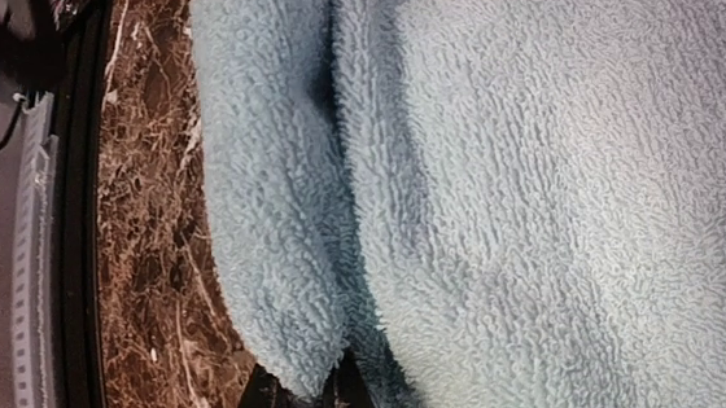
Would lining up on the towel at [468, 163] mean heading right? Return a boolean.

true

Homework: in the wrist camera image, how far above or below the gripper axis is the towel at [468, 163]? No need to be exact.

5 cm up

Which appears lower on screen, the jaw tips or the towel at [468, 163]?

the jaw tips

